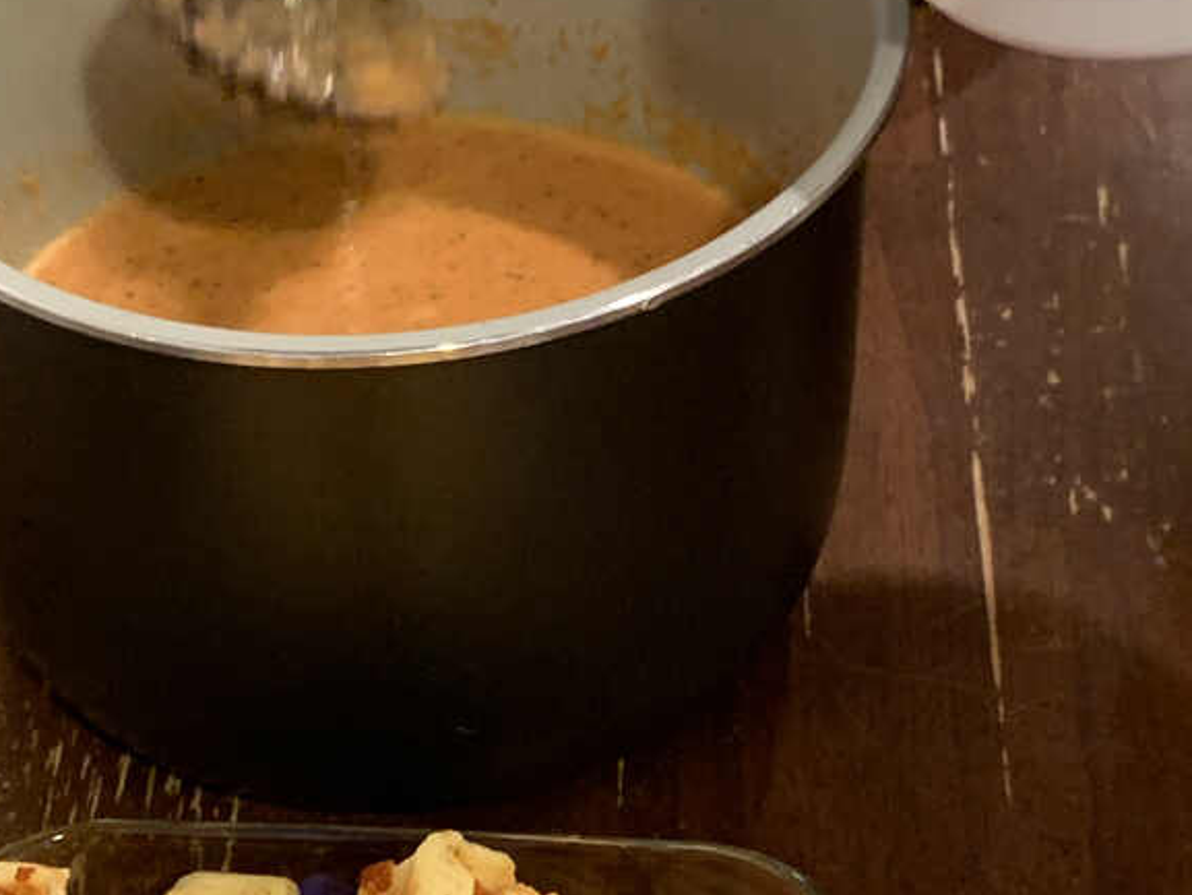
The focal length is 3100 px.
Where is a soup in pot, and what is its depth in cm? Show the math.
Position in the image: (389, 226)
Opposite edges: (36, 257), (742, 201)
Span in pixels = √((742 - 36)² + (257 - 201)²) = 708 px
True span ≈ 17.9 cm
Distance = focal length · true span / span in pixels = 3100 · 17.9 / 708 = 78.4 cm
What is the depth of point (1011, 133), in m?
0.907
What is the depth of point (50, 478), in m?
0.651
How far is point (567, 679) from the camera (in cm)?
68.0
